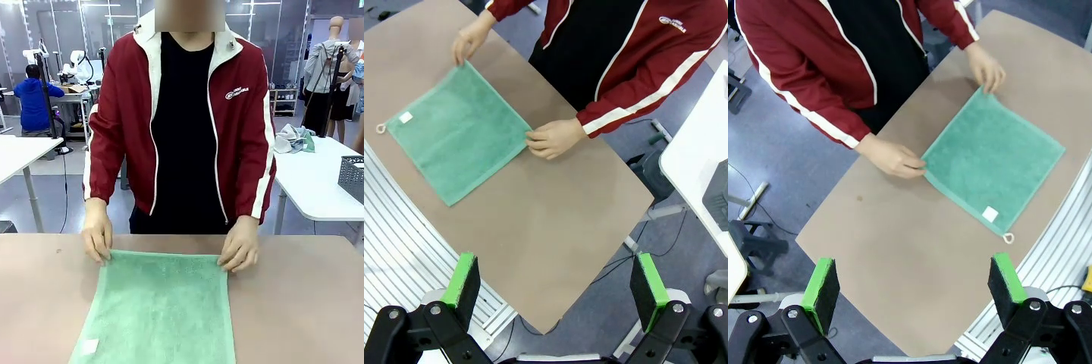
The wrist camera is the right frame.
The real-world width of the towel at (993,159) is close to 12.7 inches.
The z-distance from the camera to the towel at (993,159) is 29.8 inches.
